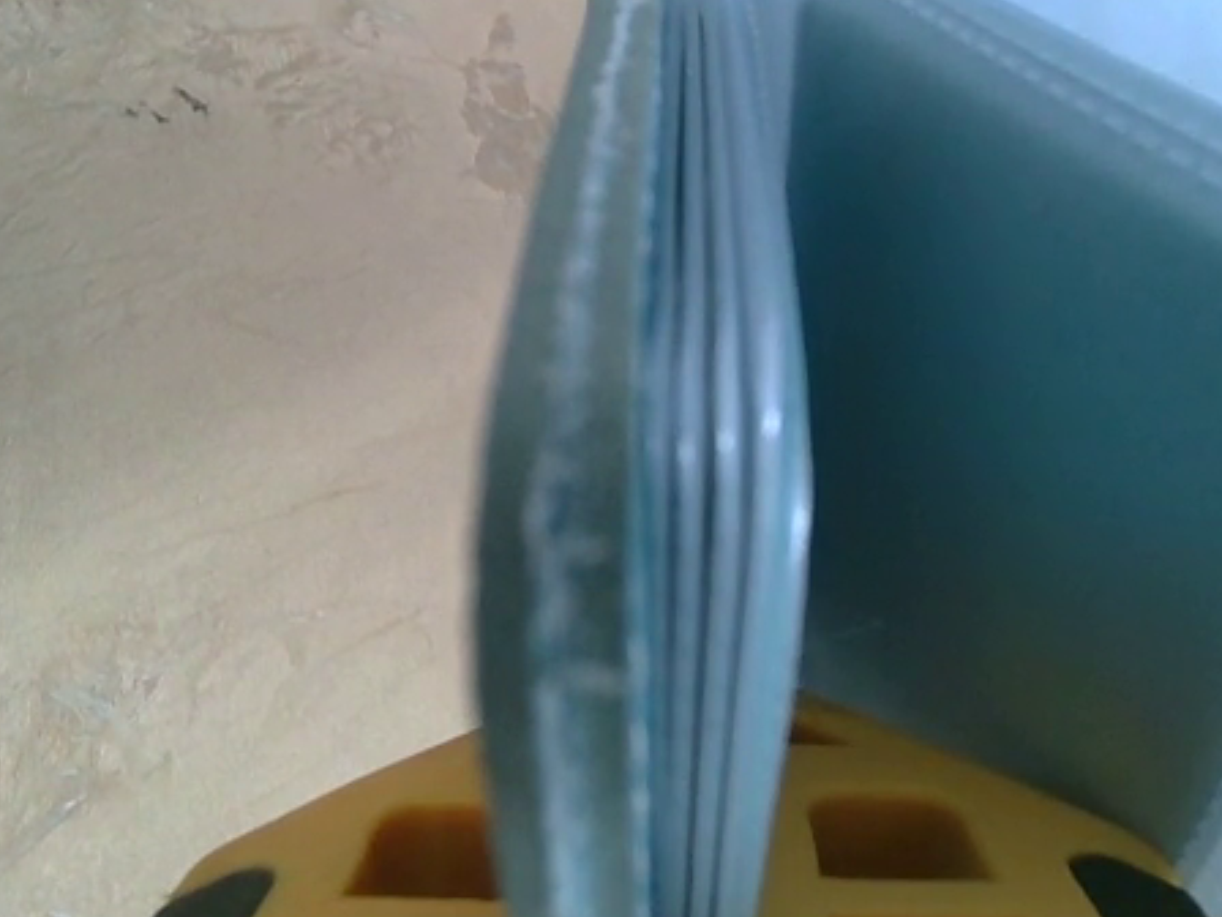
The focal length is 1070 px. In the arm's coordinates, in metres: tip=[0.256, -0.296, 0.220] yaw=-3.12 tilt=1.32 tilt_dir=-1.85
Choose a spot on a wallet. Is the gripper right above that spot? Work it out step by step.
Wallet: at (1007, 372)
Where the gripper would land: (658, 733)
Error right in the picture: about -0.015 m (measured in the arm's xy plane; from this camera angle, the point appears right of the landing spot)
Error up in the picture: about 0.007 m
Picture right, in the arm's axes = (cos(yaw), sin(yaw)) = (cos(-3.12), sin(-3.12)) = (-1.000, -0.022)
Picture up, in the arm's axes = (-sin(yaw), cos(yaw)) = (0.022, -1.000)
Move = error right * picture right + error up * picture up = -0.015 * (-1.000, -0.022) + 0.007 * (0.022, -1.000) = (0.015, -0.007) m
New position = tip + move = (0.256, -0.296) + (0.015, -0.007) = (0.271, -0.303) m
Length of the move = sqrt(0.015^2 + (-0.007)^2) = 0.017 m
Lined up (within 0.02 m)? 0.017 < 0.02, so yes
